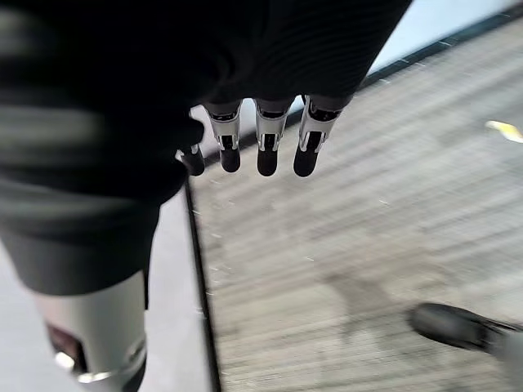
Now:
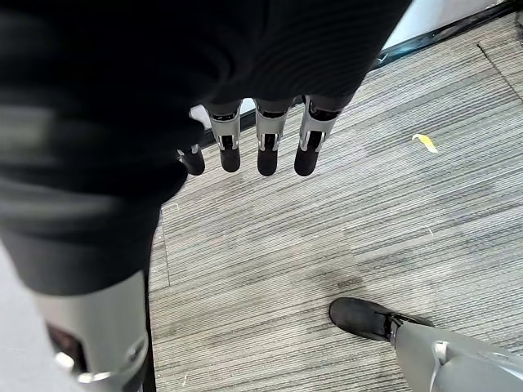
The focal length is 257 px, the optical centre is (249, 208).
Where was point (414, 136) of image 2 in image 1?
[492, 125]
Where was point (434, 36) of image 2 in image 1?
[505, 16]
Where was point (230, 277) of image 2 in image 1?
[294, 277]
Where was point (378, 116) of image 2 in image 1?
[448, 104]
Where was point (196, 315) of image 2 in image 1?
[260, 315]
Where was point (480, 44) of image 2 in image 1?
out of view
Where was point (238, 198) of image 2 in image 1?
[294, 195]
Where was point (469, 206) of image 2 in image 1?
out of view
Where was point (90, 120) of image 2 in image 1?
on the gripper
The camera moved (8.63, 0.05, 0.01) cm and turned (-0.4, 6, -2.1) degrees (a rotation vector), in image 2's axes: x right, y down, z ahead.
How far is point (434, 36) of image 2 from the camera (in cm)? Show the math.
Match in image 1: (505, 16)
Lens distortion: too large to triangulate
Estimated depth ≈ 62.7 cm
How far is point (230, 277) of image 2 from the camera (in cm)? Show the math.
Match in image 1: (294, 277)
Lens distortion: small
Corrected for the turn = (294, 277) rotated by (0.4, -6, 2.1) degrees = (264, 275)
Parallax in x = 264 - 230 = 34 px
Pixels from centre = 264 - 249 = 15 px
Depth = (focal length · move right - pixels from centre · move ahead) / parallax = (257 · 8.63 - 15 · 0.01) / 34 = (2217.91 - 0.15) / 34 = 2217.76 / 34 = 65.2 cm
